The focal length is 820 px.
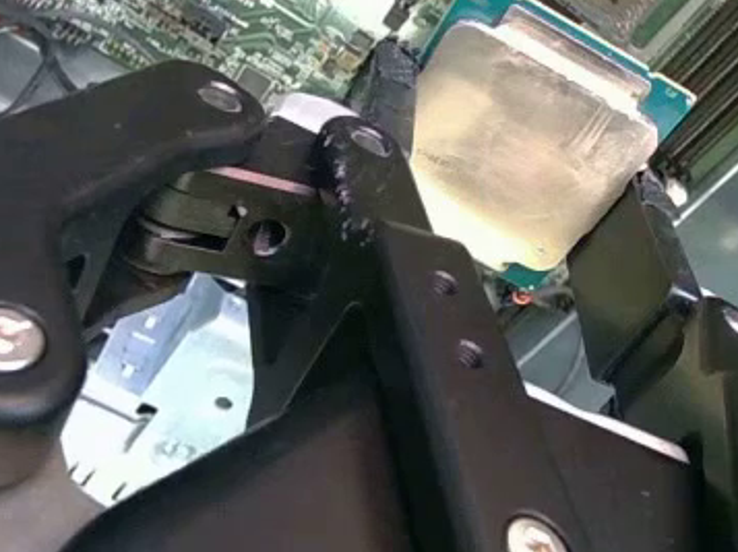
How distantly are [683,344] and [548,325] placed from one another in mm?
255

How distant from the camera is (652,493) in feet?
0.276

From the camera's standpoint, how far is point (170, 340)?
0.291m

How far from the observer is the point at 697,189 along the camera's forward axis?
30.8cm

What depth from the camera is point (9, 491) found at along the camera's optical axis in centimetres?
6.5

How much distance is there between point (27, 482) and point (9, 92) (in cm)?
28.1

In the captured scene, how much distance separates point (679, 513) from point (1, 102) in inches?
11.73

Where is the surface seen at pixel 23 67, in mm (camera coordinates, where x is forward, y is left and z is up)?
(309, 126, 77)

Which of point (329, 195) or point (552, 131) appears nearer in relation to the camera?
point (329, 195)

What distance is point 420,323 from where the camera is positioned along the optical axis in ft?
0.258

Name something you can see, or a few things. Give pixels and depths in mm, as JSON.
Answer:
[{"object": "cpu", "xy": [526, 123], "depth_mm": 136}]

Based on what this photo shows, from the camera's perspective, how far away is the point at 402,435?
0.240 feet

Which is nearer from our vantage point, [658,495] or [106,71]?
[658,495]

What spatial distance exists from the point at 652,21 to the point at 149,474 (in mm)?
246

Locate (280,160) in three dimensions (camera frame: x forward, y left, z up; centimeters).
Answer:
(11.0, 1.2, 1.5)

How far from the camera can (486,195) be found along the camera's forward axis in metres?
0.146

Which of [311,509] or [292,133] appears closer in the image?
[311,509]

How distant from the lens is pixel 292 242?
0.354ft
